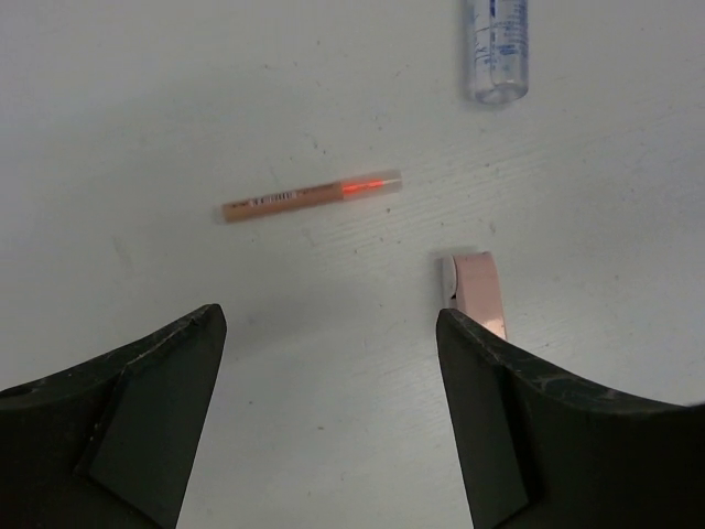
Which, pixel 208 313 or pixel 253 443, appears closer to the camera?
pixel 208 313

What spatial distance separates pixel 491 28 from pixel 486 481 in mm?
258

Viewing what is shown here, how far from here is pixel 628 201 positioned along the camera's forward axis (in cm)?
28.5

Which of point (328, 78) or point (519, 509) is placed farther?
point (328, 78)

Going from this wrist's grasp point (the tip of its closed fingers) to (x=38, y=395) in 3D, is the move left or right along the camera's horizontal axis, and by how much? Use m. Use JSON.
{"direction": "left", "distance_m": 0.047}

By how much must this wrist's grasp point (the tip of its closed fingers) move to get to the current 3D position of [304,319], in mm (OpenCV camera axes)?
(-20, 16, 129)

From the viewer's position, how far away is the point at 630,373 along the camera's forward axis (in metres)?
0.28

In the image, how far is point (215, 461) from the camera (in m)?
0.28

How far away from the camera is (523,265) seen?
0.927 feet

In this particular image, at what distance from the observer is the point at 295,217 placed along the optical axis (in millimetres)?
279

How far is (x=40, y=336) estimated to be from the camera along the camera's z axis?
0.898 ft

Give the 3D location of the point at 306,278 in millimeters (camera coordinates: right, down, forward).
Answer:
(-24, 6, 279)

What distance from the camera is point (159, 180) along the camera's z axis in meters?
0.28

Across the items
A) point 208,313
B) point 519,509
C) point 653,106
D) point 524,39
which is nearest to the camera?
point 519,509

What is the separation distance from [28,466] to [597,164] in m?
0.32

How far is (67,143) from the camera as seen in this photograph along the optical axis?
275 millimetres

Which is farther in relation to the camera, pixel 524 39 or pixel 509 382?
pixel 524 39

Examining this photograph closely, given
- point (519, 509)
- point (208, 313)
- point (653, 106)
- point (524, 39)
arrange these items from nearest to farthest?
point (519, 509)
point (208, 313)
point (524, 39)
point (653, 106)

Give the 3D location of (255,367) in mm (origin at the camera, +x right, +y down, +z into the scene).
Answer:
(-57, 63, 277)

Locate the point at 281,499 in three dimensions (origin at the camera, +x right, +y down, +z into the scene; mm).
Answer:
(-40, 149, 277)

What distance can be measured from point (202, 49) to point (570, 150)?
0.25m

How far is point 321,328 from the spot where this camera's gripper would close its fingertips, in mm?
131

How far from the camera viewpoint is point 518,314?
0.28 m

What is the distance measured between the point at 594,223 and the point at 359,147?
0.535 ft

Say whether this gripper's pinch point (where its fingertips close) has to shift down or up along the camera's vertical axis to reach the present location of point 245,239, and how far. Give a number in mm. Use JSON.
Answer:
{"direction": "up", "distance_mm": 35}

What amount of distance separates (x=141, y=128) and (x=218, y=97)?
0.175 feet

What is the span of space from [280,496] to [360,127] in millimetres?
244
